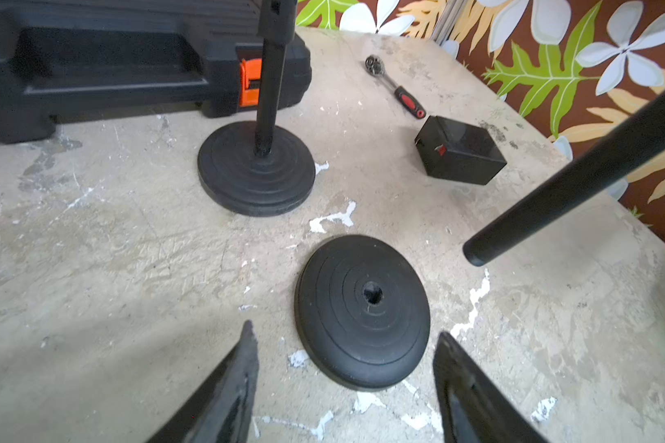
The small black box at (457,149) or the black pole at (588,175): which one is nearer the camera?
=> black pole
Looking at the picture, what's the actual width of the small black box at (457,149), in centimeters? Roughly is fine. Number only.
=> 8
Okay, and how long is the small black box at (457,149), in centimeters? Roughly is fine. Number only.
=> 12
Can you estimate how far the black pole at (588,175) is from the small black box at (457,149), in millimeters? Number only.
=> 234
